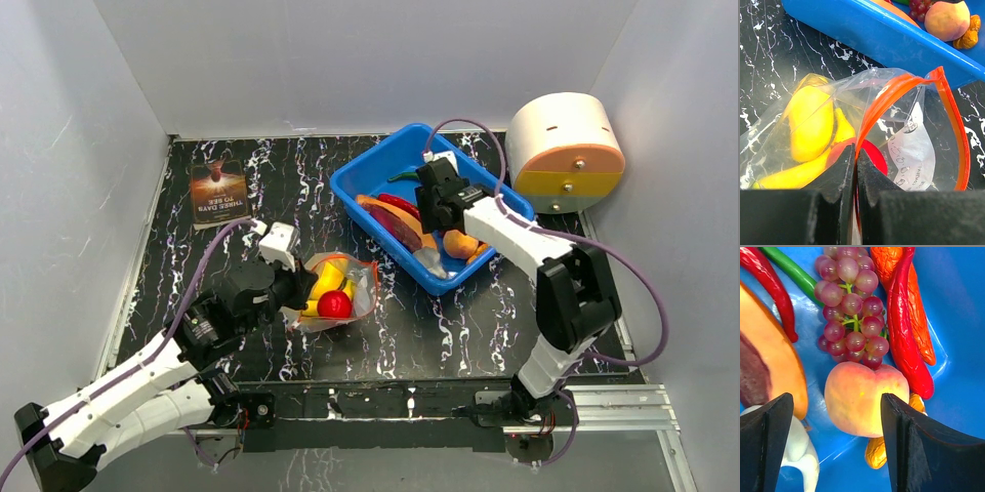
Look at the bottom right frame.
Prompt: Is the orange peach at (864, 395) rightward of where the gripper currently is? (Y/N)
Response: Y

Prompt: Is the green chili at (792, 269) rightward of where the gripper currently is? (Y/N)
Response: N

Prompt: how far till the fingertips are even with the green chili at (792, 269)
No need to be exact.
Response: 4 inches

